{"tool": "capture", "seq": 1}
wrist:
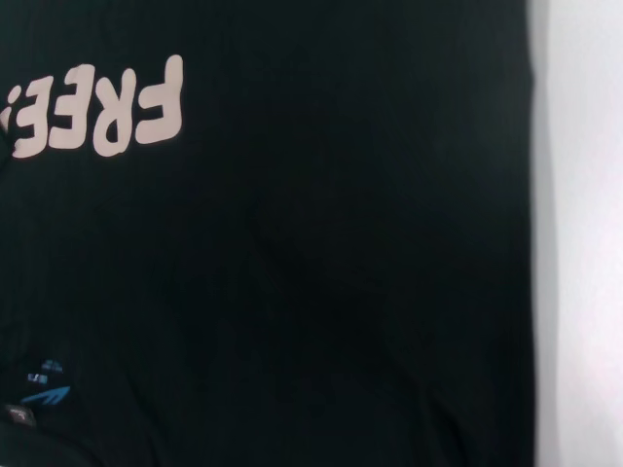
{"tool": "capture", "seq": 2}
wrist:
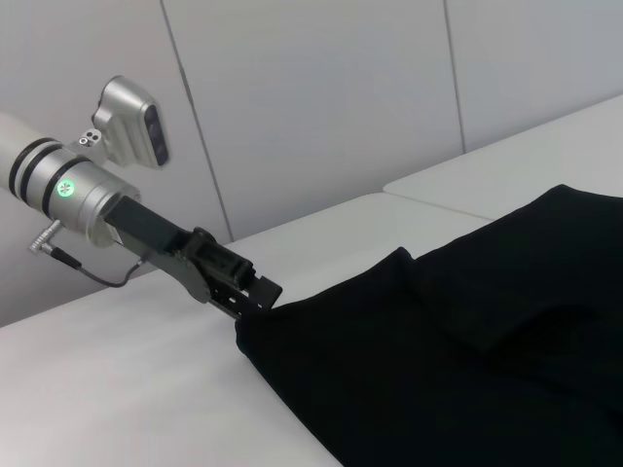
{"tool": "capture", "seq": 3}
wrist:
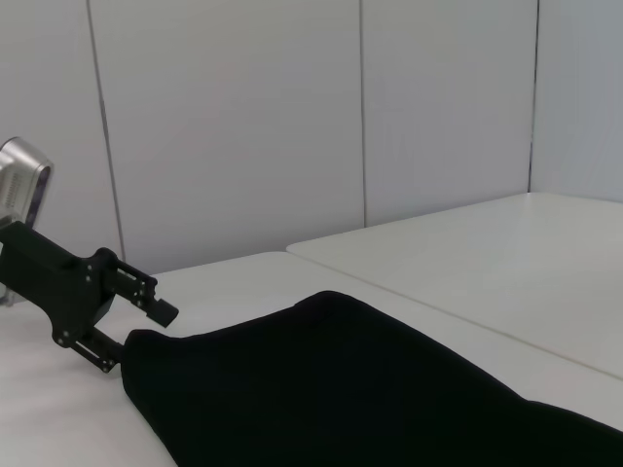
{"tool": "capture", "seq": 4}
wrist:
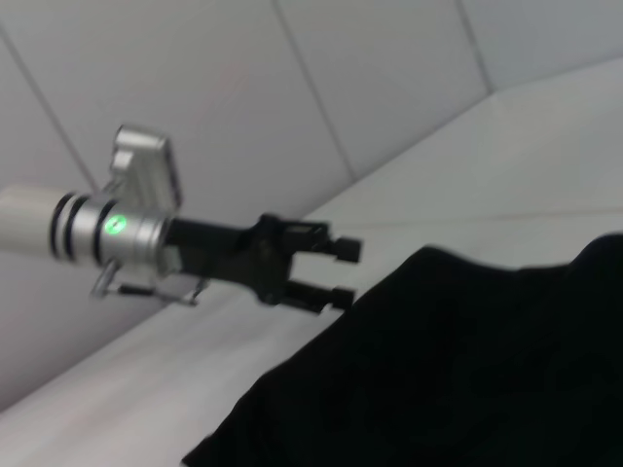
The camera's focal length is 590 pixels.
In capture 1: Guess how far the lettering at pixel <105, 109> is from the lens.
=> 35.8 centimetres
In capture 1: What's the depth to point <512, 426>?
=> 21.0 centimetres
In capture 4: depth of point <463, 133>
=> 102.0 centimetres
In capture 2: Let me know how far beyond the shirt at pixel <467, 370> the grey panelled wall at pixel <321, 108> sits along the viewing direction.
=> 43.8 centimetres
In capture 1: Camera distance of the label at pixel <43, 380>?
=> 33.5 centimetres
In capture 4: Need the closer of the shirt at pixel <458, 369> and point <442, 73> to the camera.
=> the shirt at pixel <458, 369>
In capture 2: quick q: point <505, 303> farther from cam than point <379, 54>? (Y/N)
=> N
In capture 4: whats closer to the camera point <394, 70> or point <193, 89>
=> point <193, 89>
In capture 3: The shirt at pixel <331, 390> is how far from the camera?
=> 44.9 centimetres
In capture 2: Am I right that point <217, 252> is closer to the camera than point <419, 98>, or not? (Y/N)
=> Y
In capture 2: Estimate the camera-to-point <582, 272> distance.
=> 48.9 centimetres
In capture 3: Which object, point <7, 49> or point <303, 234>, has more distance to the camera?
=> point <303, 234>
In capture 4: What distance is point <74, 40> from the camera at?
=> 80.4 centimetres
